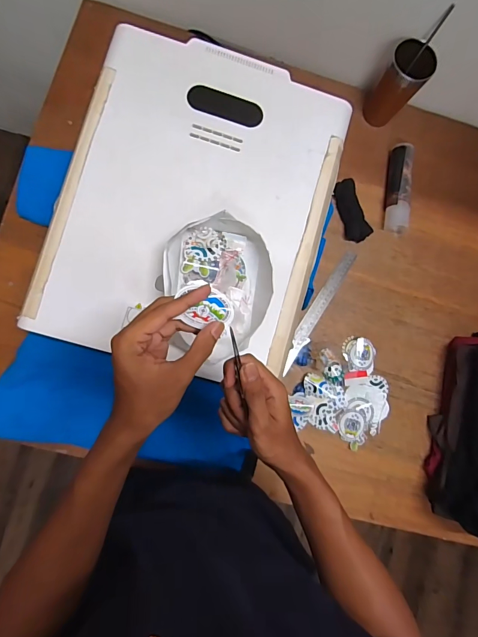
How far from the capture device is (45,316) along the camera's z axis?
0.520 metres

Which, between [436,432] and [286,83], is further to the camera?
[436,432]

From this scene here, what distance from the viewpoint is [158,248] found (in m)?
0.539

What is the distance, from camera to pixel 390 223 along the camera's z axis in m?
0.757

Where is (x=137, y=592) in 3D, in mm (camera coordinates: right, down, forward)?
(-90, 242, 310)

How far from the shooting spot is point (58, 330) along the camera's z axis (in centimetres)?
52.4

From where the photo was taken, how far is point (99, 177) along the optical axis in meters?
0.541

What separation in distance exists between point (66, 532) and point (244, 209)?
46.3 cm

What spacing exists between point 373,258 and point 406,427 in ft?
1.184

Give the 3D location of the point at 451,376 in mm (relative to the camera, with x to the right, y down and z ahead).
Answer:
(431, 118, 723)

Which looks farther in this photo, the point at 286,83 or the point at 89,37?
the point at 89,37

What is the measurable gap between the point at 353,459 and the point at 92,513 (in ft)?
1.791

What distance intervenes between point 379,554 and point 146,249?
1640 mm

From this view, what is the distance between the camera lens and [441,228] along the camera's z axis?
0.780 m

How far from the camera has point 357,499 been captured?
2.338 ft

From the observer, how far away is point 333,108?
1.923ft

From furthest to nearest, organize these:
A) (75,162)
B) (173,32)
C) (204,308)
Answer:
(173,32) > (75,162) > (204,308)

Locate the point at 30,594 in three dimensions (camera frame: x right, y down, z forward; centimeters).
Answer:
(-18.2, 24.1, 30.6)

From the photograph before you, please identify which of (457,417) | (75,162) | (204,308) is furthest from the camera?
(457,417)

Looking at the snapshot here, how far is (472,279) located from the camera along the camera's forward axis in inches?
30.75

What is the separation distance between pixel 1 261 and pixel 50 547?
1.780 ft

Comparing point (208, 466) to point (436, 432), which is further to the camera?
point (436, 432)

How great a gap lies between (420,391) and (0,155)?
5.804 ft
